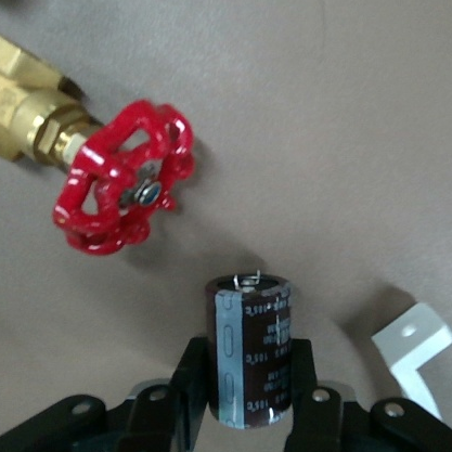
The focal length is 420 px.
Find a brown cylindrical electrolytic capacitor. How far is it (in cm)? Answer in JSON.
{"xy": [248, 350], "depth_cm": 13.4}
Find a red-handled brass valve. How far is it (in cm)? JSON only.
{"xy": [120, 176], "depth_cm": 11.0}
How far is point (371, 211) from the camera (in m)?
0.16
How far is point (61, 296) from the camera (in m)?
0.16
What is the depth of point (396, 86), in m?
0.16
